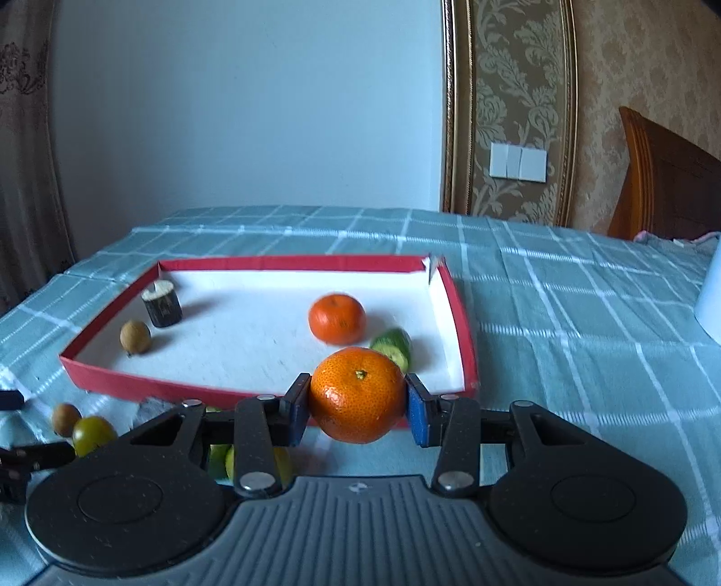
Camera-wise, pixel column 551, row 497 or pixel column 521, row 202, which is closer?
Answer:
Pixel column 551, row 497
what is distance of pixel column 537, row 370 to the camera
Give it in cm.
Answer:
~23.4 cm
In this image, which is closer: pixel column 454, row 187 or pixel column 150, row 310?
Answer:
Pixel column 150, row 310
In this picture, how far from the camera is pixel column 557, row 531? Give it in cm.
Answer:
~3.7 cm
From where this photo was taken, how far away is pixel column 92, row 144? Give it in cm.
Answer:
~73.6 cm
